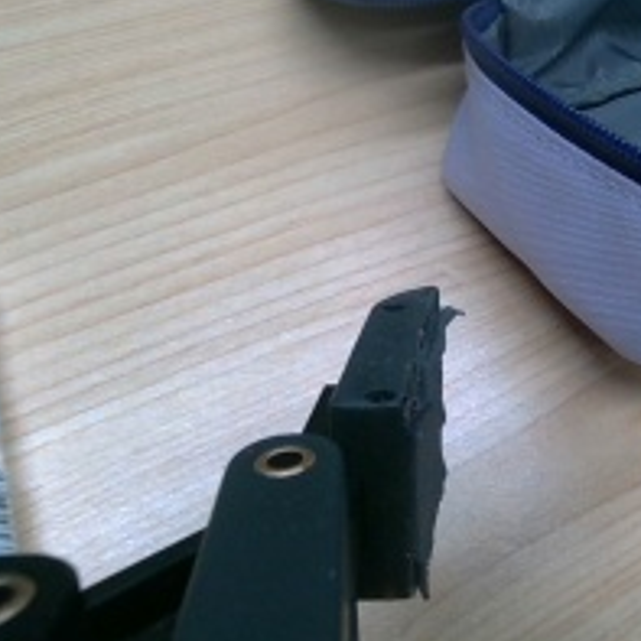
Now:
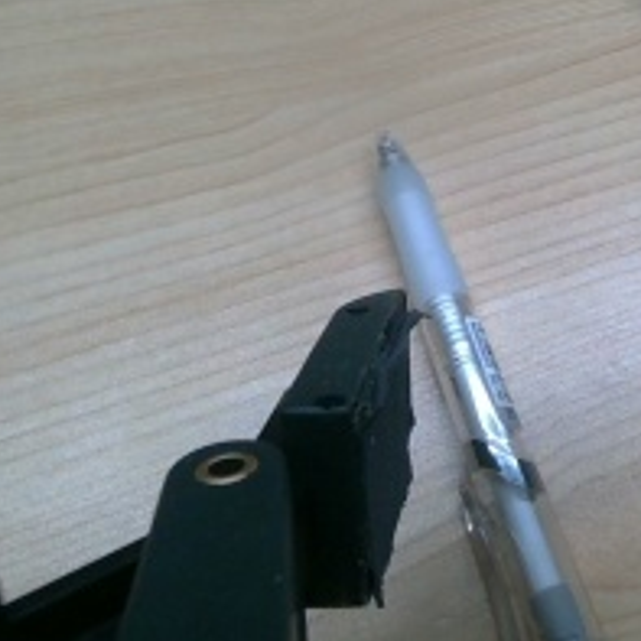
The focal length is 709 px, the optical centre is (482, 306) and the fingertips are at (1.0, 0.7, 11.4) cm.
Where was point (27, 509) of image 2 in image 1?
out of view
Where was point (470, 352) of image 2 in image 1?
out of view
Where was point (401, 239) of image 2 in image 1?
out of view
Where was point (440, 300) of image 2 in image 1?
out of view
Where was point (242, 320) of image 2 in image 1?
out of view
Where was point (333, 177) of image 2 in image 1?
out of view
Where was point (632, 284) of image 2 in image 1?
[220, 390]
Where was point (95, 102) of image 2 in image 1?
out of view
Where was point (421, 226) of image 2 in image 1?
out of view
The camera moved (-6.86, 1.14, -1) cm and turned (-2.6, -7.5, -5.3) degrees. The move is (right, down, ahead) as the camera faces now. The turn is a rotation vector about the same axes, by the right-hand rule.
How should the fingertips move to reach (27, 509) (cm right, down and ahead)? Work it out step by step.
Same point in image 1: out of view, so can't triangulate
Depth by eye ≈ 12.5 cm
Right of the camera = (x - centre x) · depth / focal length = (27 - 482) · 12.5 / 709 = -8.0 cm
Down from the camera = (y - centre y) · depth / focal length = (509 - 306) · 12.5 / 709 = 3.6 cm
Offset = (right, down, depth) - fingertips = (-8.0, 3.6, 12.5) - (1.0, 0.7, 11.4) = (-9.0, 2.9, 1.1) cm
Between the fingers? no
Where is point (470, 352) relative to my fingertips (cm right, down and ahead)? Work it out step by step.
Same point in image 1: out of view, so can't triangulate
Depth by eye ≈ 13.6 cm
Right of the camera = (x - centre x) · depth / focal length = (470 - 482) · 13.6 / 709 = -0.2 cm
Down from the camera = (y - centre y) · depth / focal length = (352 - 306) · 13.6 / 709 = 0.9 cm
Offset = (right, down, depth) - fingertips = (-0.2, 0.9, 13.6) - (1.0, 0.7, 11.4) = (-1.2, 0.2, 2.2) cm
Between the fingers? no
